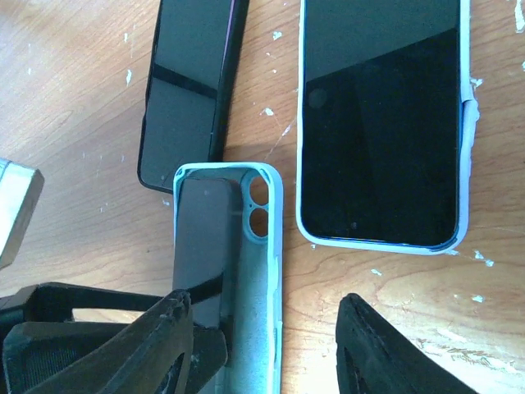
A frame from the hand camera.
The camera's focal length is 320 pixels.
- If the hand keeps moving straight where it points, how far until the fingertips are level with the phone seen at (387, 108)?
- 7.5 cm
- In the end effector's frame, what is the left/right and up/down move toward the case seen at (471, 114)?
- right: 8.1 cm, up: 4.3 cm
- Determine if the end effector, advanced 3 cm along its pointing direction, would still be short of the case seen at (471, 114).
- yes
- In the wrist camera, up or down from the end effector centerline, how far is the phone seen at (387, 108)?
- up: 4.1 cm
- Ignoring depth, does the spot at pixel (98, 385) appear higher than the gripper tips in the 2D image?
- no
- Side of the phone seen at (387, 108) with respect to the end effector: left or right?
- right
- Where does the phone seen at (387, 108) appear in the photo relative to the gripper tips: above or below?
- above
